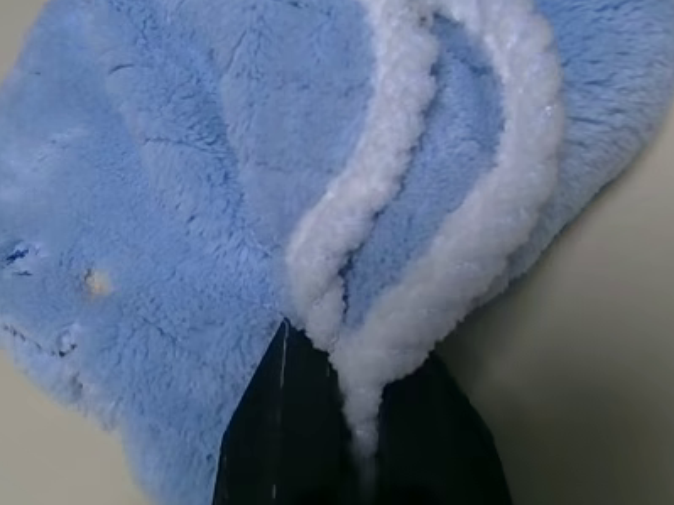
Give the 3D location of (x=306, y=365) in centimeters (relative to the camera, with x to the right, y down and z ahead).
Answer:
(-0.5, 1.9, 11.3)

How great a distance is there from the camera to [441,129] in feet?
0.461

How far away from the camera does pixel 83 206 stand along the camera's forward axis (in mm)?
165

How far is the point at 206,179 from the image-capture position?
157mm

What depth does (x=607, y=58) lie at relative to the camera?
0.504 feet

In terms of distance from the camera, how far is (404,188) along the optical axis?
0.449 ft

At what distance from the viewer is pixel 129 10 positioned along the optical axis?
175mm

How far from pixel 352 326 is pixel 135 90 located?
91 mm

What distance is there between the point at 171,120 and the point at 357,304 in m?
0.073

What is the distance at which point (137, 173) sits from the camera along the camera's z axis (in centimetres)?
16.3

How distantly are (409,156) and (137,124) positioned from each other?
0.237ft

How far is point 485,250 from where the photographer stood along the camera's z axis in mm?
122

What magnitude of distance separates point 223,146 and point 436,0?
0.058 m

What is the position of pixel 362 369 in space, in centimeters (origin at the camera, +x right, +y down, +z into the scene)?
(0.4, 2.0, 11.2)

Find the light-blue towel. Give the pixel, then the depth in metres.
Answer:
[250,183], 0.151 metres
